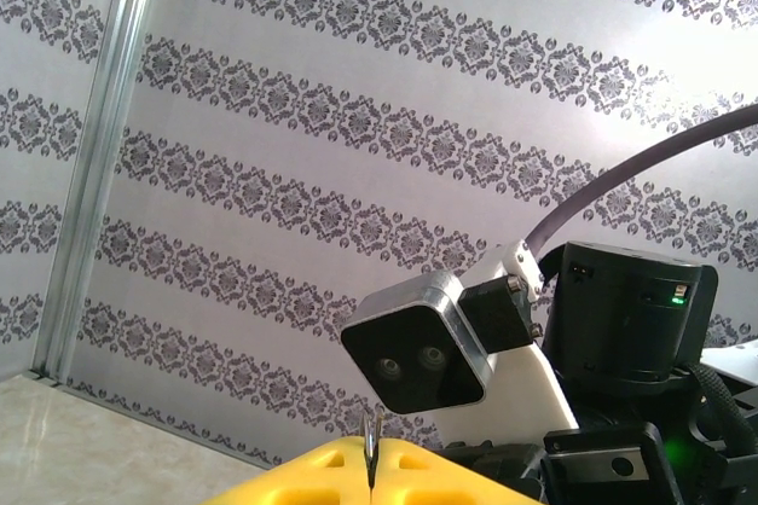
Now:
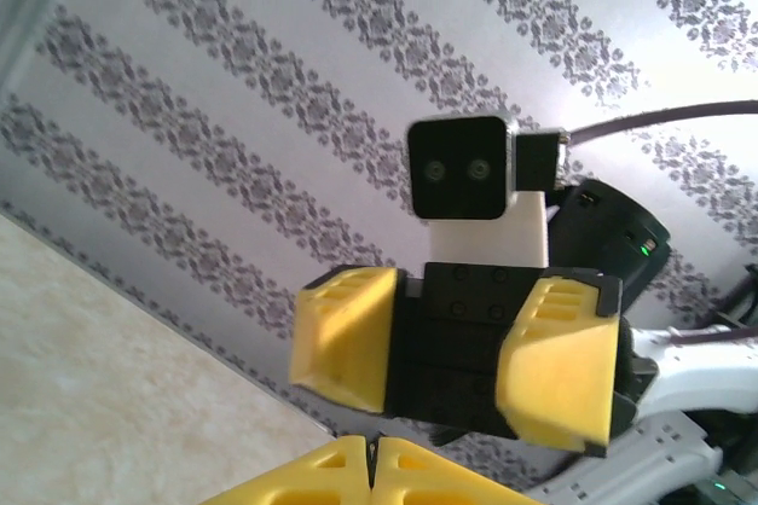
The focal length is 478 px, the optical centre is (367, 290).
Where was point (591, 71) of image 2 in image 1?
[577, 82]
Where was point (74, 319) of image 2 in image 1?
[159, 483]
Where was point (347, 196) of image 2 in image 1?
[384, 286]
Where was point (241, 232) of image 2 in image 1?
[298, 353]
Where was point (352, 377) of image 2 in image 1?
hidden
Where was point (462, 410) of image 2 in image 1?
moved
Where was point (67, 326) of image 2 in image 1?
[153, 492]
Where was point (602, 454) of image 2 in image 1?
moved
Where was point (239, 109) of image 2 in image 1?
[263, 243]
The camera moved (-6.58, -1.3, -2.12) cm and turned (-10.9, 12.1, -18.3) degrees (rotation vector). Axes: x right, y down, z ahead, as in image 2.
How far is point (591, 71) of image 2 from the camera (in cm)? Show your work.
Match in image 1: (577, 82)
Lens distortion: small
With the camera's turn undone = (577, 82) rotated by (10.9, -12.1, 18.3) degrees = (547, 52)
Parallax in x = 547 - 591 = -44 px
Pixels from centre = 547 - 367 = 180 px
Depth = (focal length × move right - pixels from centre × move ahead) / parallax = (478 × (-6.58) - 180 × (-2.12)) / (-44) = (-3145.24 - (-381.6)) / (-44) = -2763.64 / (-44) = 62.8 cm
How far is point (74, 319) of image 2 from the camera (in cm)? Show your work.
Match in image 1: (159, 483)
Lens distortion: small
With the camera's turn undone = (159, 483) rotated by (10.9, -12.1, 18.3) degrees = (-3, 307)
Parallax in x = -3 - 74 = -77 px
Pixels from centre = -3 - 367 = -370 px
Depth = (focal length × move right - pixels from centre × move ahead) / parallax = (478 × (-6.58) - (-370) × (-2.12)) / (-77) = (-3145.24 - 784.4) / (-77) = -3929.64 / (-77) = 51.0 cm
